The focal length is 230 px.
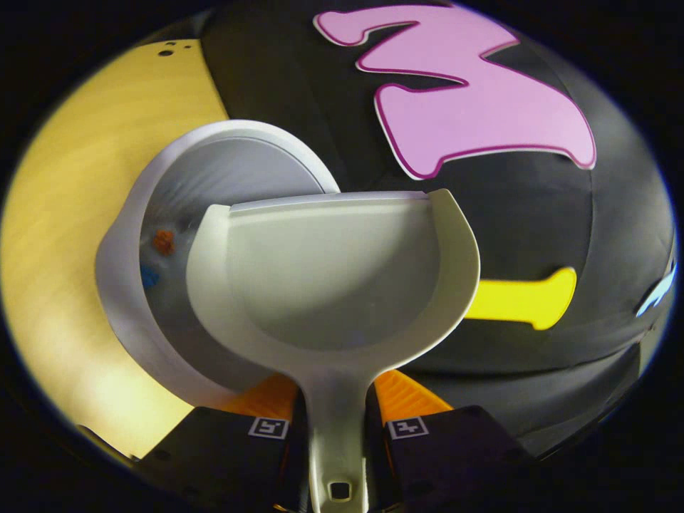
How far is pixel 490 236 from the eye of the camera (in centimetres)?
26.9

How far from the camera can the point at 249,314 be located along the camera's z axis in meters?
0.153

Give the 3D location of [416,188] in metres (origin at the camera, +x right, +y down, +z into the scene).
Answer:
(0.099, -0.103, 0.281)

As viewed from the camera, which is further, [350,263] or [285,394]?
[350,263]

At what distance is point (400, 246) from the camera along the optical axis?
0.167 meters

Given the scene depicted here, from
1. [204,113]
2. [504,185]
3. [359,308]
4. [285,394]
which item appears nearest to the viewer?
[285,394]

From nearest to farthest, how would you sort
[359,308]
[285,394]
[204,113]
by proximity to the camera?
[285,394], [359,308], [204,113]

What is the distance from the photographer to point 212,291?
140 mm

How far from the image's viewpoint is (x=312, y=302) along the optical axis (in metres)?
0.157

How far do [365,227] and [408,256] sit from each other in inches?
1.59

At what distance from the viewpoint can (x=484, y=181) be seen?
236mm

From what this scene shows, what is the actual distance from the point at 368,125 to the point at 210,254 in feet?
0.850

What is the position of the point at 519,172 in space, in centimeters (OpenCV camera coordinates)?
(22.5, -12.3, 20.4)

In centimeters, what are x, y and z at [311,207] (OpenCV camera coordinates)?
(-2.4, -4.3, 17.3)

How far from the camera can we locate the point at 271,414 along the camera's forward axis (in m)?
0.071

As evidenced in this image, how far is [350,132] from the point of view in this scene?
0.892 ft

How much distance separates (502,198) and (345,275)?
242mm

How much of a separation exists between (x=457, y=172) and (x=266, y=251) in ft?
0.816

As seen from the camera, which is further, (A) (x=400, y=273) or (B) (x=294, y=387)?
(A) (x=400, y=273)

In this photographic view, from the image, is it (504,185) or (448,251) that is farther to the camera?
(504,185)

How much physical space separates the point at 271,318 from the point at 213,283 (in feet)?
0.169

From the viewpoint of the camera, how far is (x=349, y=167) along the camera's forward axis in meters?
0.305

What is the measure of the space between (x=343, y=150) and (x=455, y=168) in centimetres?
15.5
